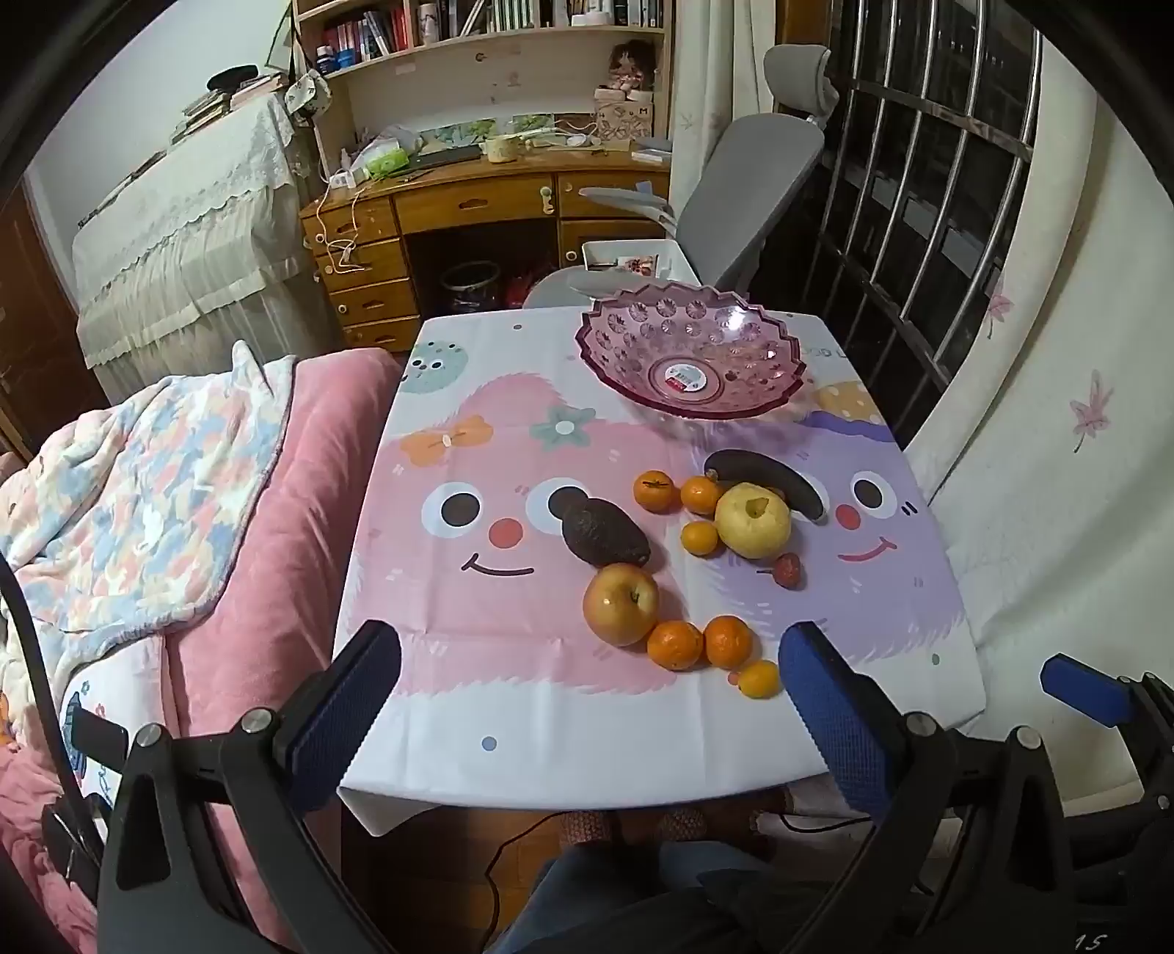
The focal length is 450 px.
The red apple at (621,601) is approximately 0.060 metres in width.
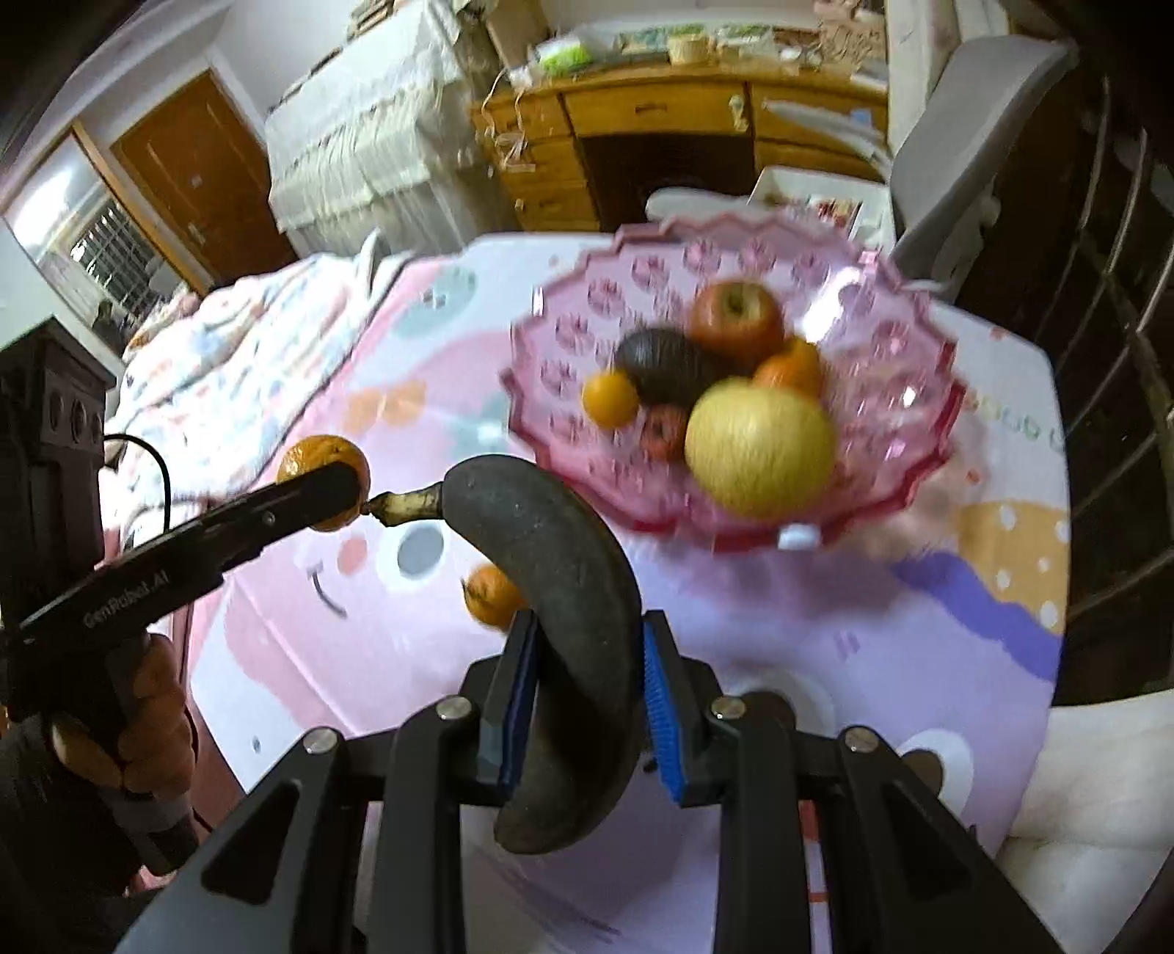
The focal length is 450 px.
The small orange fruit at (609,392) is approximately 0.032 metres in width.
